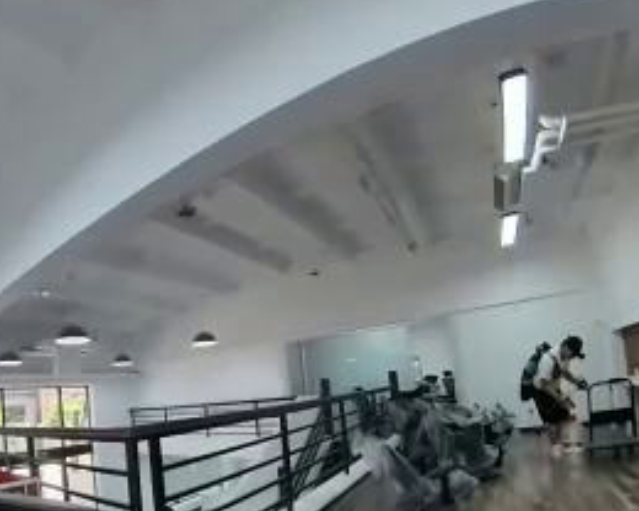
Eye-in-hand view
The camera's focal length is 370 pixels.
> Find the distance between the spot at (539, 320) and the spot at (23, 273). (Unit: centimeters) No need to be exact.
635 cm
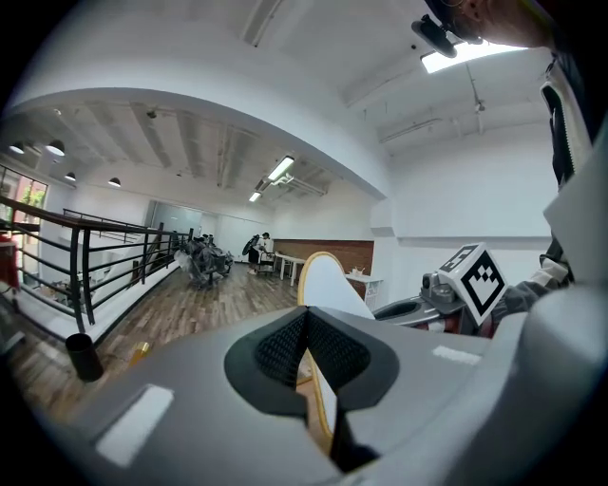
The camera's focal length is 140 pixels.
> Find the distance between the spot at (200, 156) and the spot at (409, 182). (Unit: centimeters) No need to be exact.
550 cm
